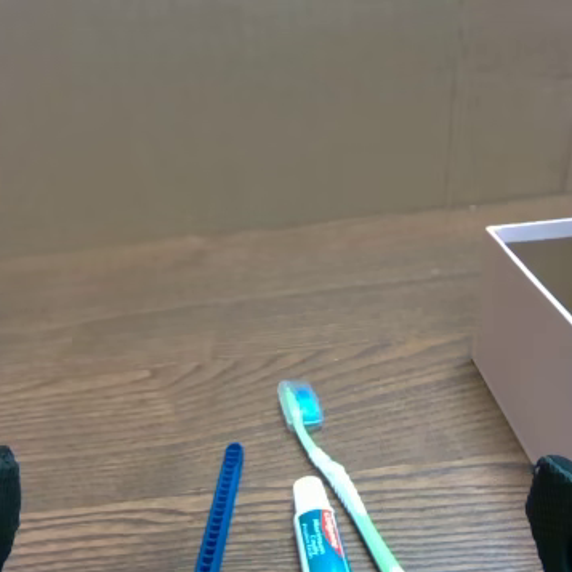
How far does the TCP still need to travel forward to reach the level of the small toothpaste tube?
9.0 centimetres
What left/right and up/down correction puts the small toothpaste tube dead ahead of the jaws?
2.0 centimetres right, then 13.9 centimetres down
Robot self-check: advance 10 centimetres in gripper direction; still short of the green toothbrush? True or false?
True
Left of the end effector or right of it, where's the green toothbrush?
Right
